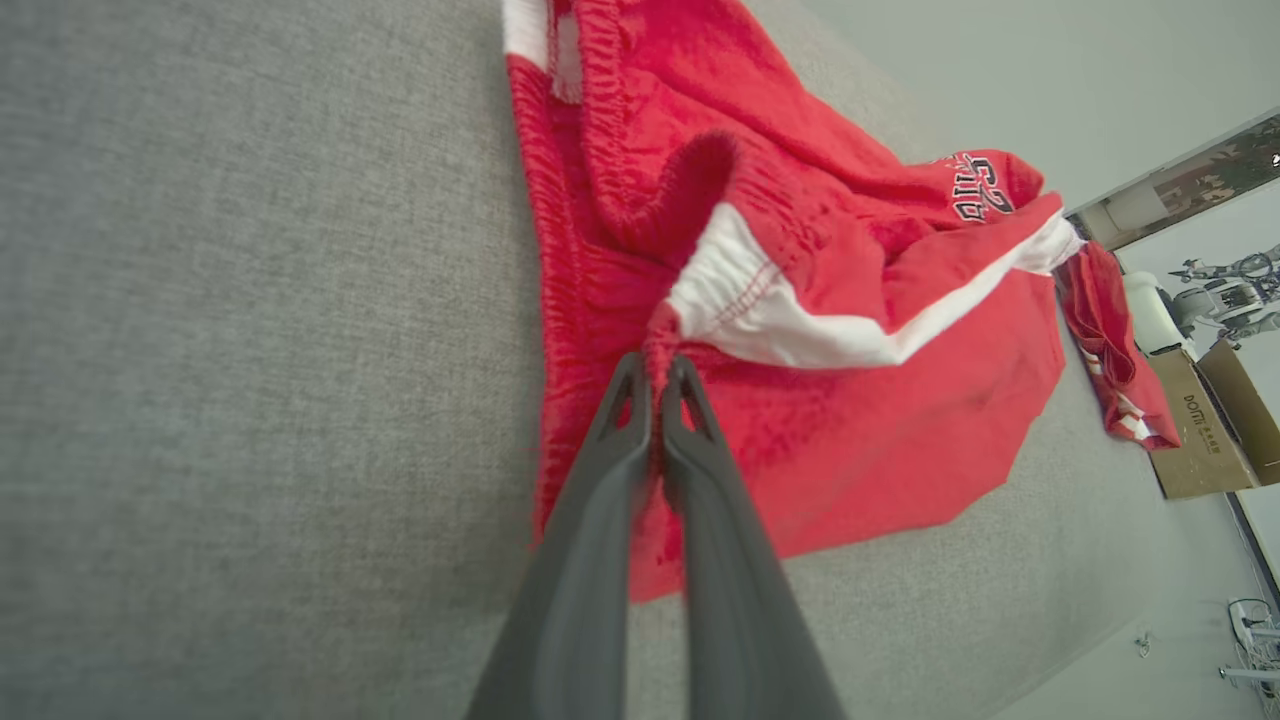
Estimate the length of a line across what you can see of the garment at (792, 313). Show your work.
Actual span ≈ 17.5 cm
Opposite edges: (792, 73), (792, 553)
Span in the image = 553 - 73 = 480 px
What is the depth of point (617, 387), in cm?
9.3
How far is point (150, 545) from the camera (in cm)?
7.4
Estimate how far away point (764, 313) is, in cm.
10.6
